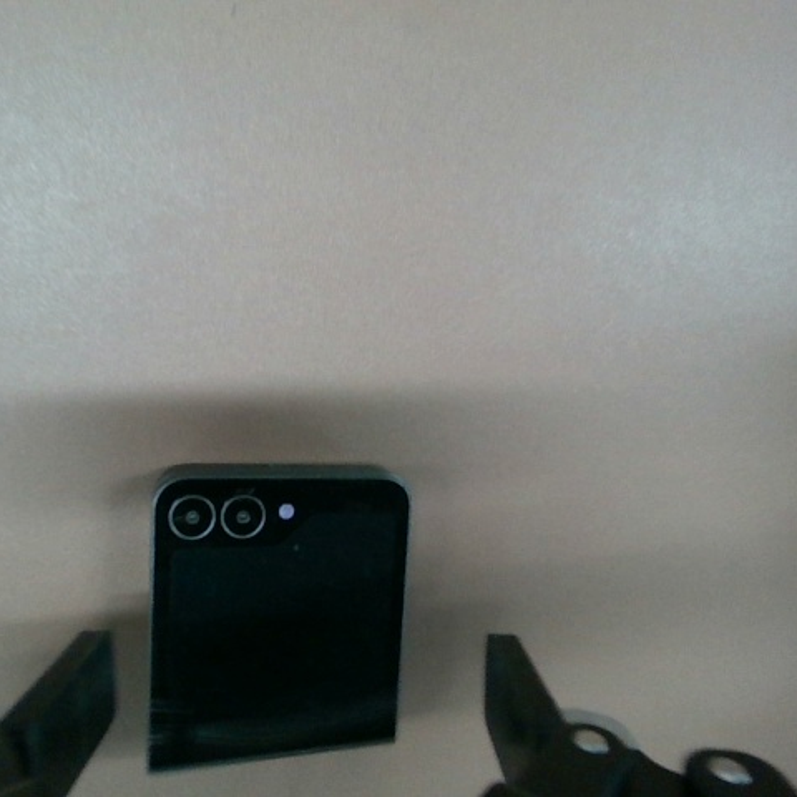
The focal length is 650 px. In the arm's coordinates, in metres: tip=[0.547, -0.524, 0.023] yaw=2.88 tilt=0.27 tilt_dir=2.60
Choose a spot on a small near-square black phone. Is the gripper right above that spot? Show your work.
Small near-square black phone: pixel (278, 623)
Where the gripper would land: (293, 633)
Error right in the image ~ -0.004 m
Error up in the image ~ 0.003 m
Image right, in the arm's axes = (cos(yaw), sin(yaw)) = (cos(2.88), sin(2.88)) = (-0.966, 0.259)
Image up, in the arm's axes = (-sin(yaw), cos(yaw)) = (-0.259, -0.966)
Move = error right * image right + error up * image up = -0.004 * (-0.966, 0.259) + 0.003 * (-0.259, -0.966) = (0.003, -0.004) m
Target = tip + move = (0.547, -0.524) + (0.003, -0.004) = (0.550, -0.528) m
Length of the move = sqrt(0.003**2 + (-0.004)**2) = 0.005 m
Lined up (within 0.02 m)? 0.005 < 0.02, so yes
